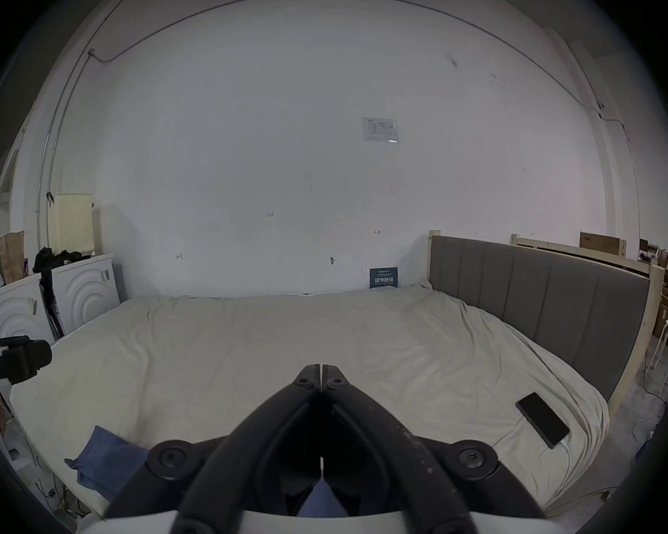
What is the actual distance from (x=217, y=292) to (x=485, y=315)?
1389mm

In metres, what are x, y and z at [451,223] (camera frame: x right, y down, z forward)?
(0.767, -0.283, 1.262)

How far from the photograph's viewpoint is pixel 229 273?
1.198 metres

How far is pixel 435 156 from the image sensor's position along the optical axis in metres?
1.177

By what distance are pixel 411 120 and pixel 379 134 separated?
0.265 meters

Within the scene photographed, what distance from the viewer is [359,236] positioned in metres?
1.229

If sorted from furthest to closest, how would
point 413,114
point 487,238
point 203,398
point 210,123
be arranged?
point 487,238, point 413,114, point 210,123, point 203,398

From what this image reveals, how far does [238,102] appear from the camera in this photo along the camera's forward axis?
39.82 inches

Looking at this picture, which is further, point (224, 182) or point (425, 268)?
point (425, 268)

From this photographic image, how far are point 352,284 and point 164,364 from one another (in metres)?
1.027

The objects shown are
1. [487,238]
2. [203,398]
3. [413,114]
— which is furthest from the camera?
[487,238]

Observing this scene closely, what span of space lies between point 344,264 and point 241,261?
0.607m

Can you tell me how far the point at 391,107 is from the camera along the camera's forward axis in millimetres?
1097

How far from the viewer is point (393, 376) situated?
47.3 centimetres

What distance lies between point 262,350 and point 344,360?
0.832 feet

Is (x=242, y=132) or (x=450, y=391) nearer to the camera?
(x=450, y=391)

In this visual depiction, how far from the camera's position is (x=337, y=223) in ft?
3.959

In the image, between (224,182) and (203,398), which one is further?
(224,182)

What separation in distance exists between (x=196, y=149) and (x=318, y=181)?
81.7 centimetres

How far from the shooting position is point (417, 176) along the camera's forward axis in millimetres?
1194

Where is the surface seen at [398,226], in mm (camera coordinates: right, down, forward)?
(386, -241, 1238)

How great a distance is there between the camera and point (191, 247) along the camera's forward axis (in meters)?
1.151

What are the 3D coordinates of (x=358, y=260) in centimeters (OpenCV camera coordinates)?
(14.3, -4.0, 125.2)
